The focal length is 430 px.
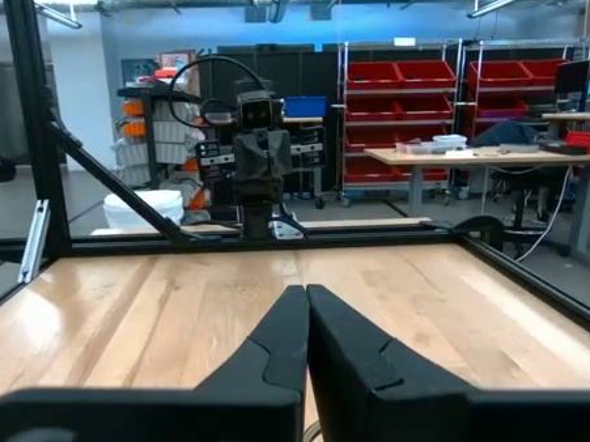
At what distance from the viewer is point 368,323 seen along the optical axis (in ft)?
0.27

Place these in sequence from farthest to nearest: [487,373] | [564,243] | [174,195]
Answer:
[564,243] → [174,195] → [487,373]

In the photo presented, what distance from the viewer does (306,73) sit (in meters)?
4.60

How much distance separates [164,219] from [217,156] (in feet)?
0.70

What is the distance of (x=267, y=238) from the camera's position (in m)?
0.77

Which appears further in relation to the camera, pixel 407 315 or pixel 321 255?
pixel 321 255

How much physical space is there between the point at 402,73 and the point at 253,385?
4882mm

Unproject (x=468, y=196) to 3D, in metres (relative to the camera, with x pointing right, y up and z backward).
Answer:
(1.783, 0.248, -4.513)

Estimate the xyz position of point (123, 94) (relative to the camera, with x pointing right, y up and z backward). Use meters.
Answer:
(-1.061, 0.779, -2.536)

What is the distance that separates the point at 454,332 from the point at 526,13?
5.77 meters

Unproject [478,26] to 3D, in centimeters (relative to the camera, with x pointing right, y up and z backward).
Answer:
(211.6, 226.1, -510.5)

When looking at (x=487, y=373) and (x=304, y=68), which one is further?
(x=304, y=68)

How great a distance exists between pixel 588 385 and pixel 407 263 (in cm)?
32.2

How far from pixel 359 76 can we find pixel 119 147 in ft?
9.22

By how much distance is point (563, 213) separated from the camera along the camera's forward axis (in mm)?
3508

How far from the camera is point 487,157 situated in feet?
8.52

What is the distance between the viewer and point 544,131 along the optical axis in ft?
12.93

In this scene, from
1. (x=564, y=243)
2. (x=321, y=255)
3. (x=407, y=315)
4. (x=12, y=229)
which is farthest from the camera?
(x=12, y=229)

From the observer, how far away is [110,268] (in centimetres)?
68.2

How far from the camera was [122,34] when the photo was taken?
5105mm

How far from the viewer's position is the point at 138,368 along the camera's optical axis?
41.2 centimetres

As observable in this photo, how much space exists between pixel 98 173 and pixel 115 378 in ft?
1.38
